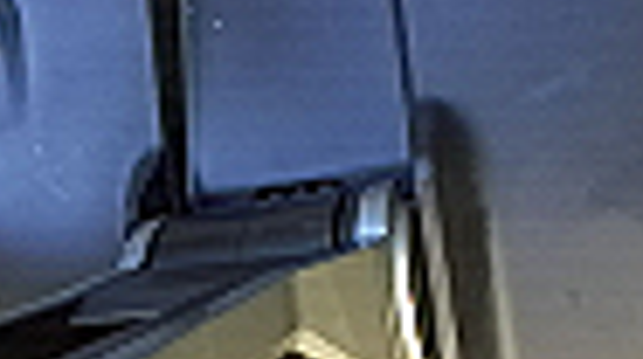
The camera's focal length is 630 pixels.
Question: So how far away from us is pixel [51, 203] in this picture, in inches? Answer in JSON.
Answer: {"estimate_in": 21.0}

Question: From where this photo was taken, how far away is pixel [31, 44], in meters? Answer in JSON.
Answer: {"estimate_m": 0.540}

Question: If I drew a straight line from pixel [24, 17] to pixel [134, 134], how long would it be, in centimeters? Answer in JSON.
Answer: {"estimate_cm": 14.9}

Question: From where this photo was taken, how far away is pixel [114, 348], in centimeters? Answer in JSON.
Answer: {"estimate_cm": 16.4}

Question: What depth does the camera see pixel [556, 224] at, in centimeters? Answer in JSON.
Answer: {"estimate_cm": 37.7}

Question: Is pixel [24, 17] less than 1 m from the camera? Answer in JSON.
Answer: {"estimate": true}

